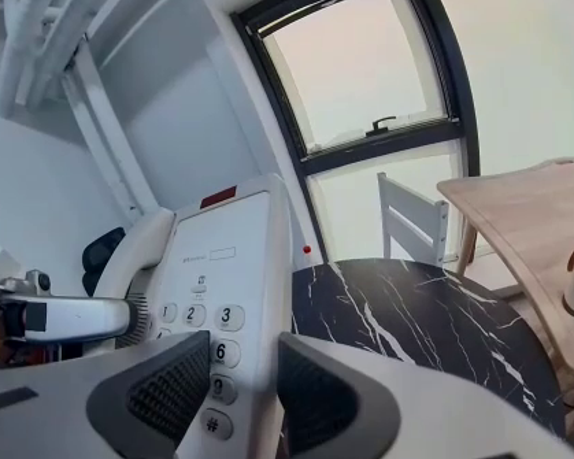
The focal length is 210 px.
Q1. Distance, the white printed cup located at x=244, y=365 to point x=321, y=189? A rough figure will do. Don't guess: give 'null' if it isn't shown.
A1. null

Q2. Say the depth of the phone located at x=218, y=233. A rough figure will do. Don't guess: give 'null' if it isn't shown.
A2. 13 centimeters.

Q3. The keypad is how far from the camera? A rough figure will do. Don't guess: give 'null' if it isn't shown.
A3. 11 centimeters.

